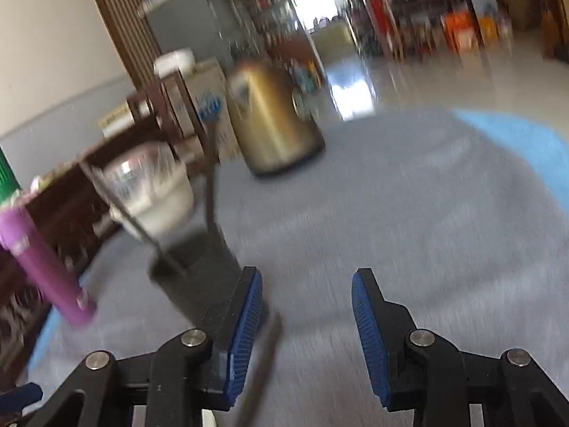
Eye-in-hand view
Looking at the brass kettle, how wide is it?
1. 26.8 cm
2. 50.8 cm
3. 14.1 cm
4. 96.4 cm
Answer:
3. 14.1 cm
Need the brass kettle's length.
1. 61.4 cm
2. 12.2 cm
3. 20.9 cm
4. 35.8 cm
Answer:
3. 20.9 cm
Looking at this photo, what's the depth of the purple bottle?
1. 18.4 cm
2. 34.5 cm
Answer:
2. 34.5 cm
